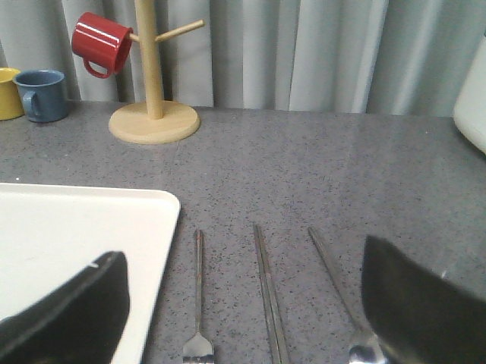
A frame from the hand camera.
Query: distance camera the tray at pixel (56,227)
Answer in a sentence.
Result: The photo places the tray at pixel (56,227) at a depth of 416 mm.
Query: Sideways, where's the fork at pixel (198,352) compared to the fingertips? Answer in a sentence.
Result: The lateral offset of the fork at pixel (198,352) from the gripper fingertips is 38 mm left.
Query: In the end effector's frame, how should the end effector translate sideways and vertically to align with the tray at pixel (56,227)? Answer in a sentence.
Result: In the gripper's frame, pointing the fingers straight at the tray at pixel (56,227) calls for a shift of 208 mm left and 131 mm down.
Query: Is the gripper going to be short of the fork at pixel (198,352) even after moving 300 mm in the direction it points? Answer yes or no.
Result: no
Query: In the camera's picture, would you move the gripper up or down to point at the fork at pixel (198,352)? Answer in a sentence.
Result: To line up on the fork at pixel (198,352), the camera view shows the gripper should go down.
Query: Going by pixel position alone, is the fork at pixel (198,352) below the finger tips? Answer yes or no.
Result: Yes.
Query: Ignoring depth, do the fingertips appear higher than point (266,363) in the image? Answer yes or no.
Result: Yes.
